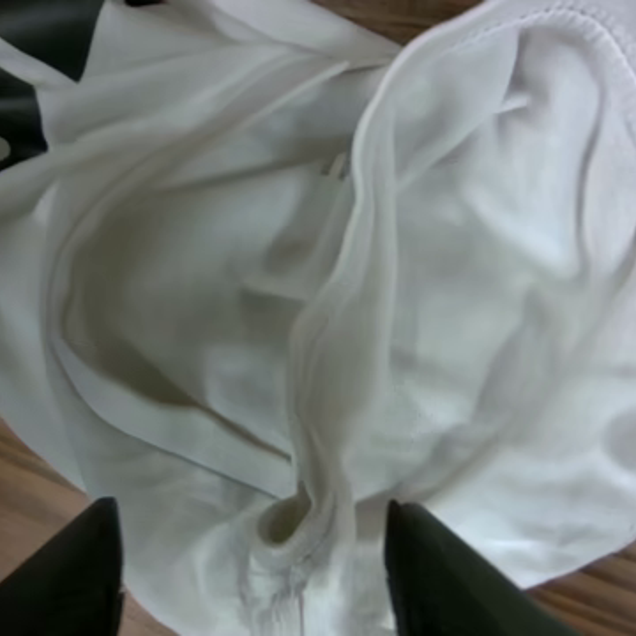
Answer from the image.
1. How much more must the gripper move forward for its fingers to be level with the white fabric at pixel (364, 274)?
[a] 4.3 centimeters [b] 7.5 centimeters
a
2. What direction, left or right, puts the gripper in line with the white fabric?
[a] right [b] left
a
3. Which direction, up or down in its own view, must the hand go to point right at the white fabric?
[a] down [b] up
b
